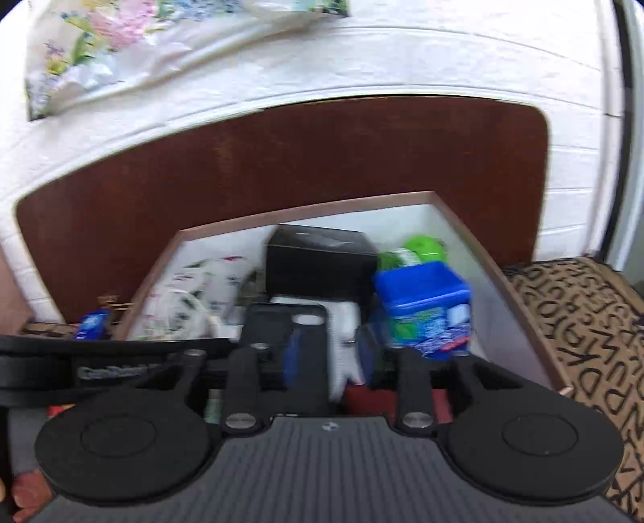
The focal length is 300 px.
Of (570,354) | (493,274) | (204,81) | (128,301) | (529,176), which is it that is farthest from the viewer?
(128,301)

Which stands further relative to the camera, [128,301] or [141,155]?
[128,301]

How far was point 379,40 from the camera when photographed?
27.3 cm

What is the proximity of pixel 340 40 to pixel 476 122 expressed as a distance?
18.1 cm

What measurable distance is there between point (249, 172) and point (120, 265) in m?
0.25

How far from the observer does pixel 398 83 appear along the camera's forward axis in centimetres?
30.2

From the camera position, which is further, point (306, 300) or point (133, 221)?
point (133, 221)

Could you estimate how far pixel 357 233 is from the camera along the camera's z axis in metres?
0.32

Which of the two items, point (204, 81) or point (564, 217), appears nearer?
point (204, 81)

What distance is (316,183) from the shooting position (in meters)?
0.32

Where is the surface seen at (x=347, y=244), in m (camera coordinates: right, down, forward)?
(0.015, -0.016, 0.270)

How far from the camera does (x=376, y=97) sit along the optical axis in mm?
279

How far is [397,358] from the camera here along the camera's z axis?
0.09m

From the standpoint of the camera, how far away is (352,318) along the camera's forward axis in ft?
0.79

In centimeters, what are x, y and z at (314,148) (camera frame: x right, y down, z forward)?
(-1.7, -12.1, 30.3)

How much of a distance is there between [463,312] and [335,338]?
0.10 metres

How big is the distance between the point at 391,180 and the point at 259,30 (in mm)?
225

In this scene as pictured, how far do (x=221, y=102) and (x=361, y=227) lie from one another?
220mm

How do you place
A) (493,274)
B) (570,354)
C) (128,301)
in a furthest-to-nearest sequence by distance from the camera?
(128,301) → (570,354) → (493,274)

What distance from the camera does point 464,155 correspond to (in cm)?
30.9

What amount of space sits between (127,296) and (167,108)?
0.939 ft

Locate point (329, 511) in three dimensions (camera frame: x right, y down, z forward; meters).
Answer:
(0.000, 0.038, 0.034)

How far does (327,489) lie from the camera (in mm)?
39
